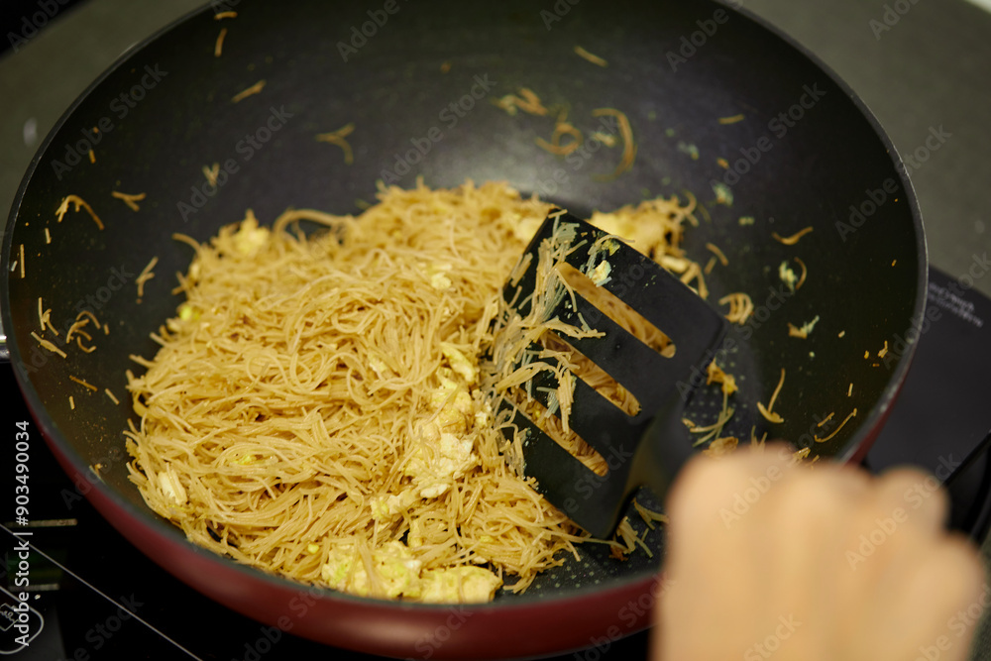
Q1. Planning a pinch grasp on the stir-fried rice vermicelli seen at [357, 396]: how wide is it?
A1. For the stir-fried rice vermicelli seen at [357, 396], the width is 188 millimeters.

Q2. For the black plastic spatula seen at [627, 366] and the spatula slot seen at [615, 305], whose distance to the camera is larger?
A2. Comparing how far the black plastic spatula seen at [627, 366] and the spatula slot seen at [615, 305] are from the camera, the farther is the spatula slot.

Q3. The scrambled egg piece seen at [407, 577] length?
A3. The estimated length of the scrambled egg piece seen at [407, 577] is 51 millimeters.

